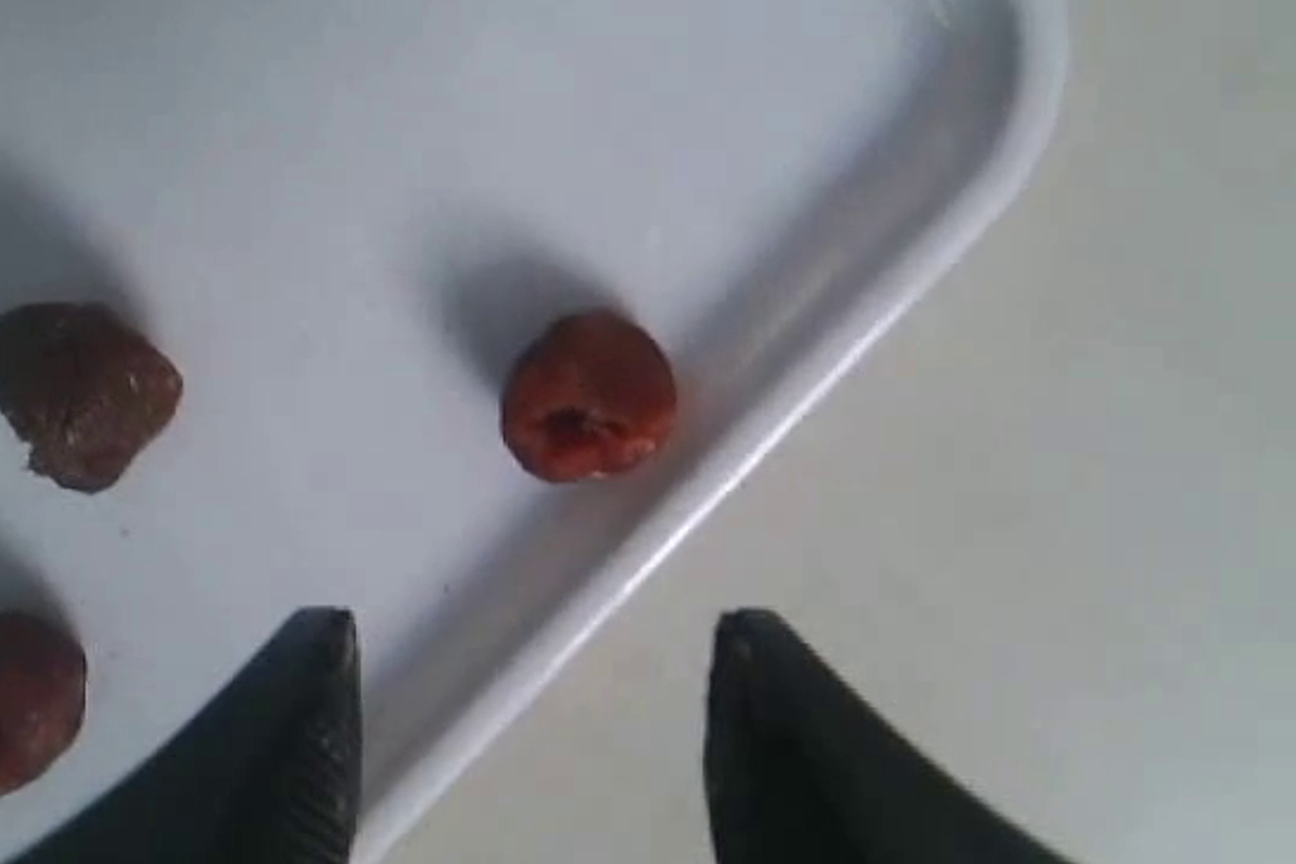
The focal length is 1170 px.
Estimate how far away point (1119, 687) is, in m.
0.18
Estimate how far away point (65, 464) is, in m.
0.16
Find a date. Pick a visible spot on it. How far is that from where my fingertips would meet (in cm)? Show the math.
Where the fingertips would meet: pixel (546, 697), depth ~ 12.0 cm
Date: pixel (592, 395), depth ~ 16.6 cm
Forward = object depth - fingertip depth = 16.6 - 12.0 = 4.6 cm
Right of the fingertips ~ 0.7 cm
Down from the fingertips ~ -3.0 cm
Straight-line distance = sqrt(forward**2 + right**2 + down**2) = sqrt(4.6**2 + 0.7**2 + (-3.0)**2) = 5.5 cm
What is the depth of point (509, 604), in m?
0.19
